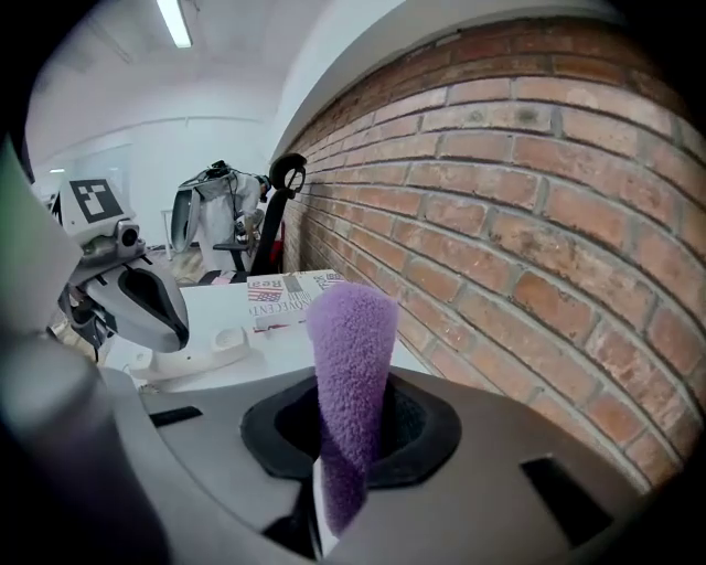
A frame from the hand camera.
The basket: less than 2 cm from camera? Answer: No basket visible.
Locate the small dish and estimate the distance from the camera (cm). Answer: Small dish not found.
At what distance from the camera does the cloth appear, in cm? Answer: 5.1 cm.
